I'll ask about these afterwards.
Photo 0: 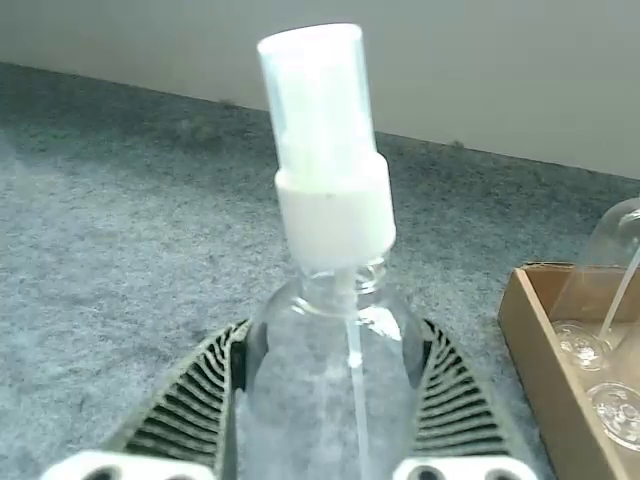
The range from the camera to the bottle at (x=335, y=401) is 90 mm.
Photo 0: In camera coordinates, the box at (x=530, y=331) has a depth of 227 mm.
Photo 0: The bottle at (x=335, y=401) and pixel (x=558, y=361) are 151 mm apart.
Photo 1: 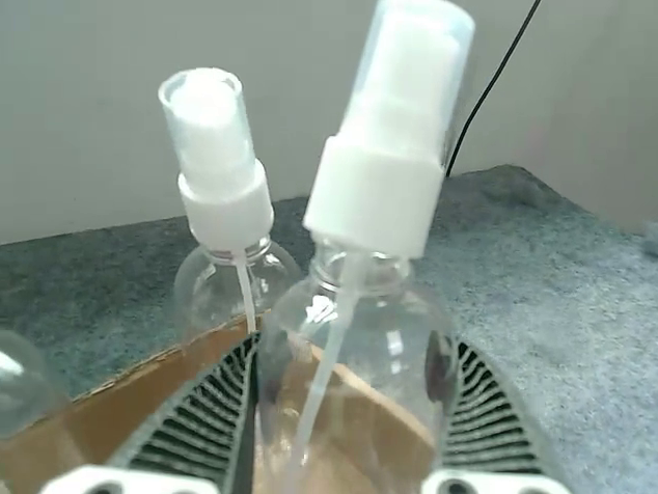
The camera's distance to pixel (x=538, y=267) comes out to 319 mm.
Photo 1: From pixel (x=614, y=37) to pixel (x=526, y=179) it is 159 mm.
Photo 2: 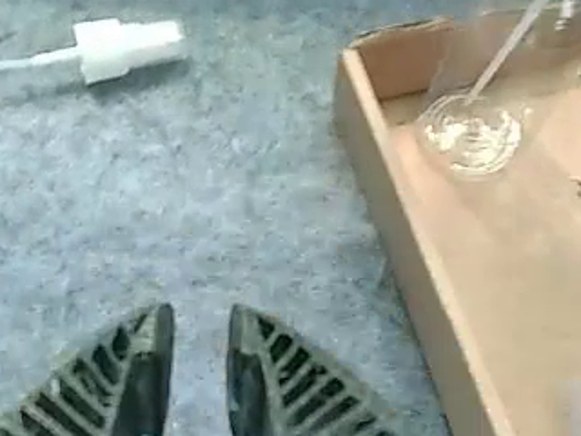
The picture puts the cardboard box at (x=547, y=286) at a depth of 297 mm.
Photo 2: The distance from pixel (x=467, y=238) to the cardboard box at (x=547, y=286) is 31 mm.
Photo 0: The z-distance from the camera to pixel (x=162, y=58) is 485 mm.
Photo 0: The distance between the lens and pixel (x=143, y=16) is 462 mm.
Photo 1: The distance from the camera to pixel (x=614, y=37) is 437 mm.
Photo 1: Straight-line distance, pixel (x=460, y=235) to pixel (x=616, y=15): 273 mm.
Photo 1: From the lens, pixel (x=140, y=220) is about 349 mm away.
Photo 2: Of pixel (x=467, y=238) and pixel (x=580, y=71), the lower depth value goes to pixel (x=580, y=71).
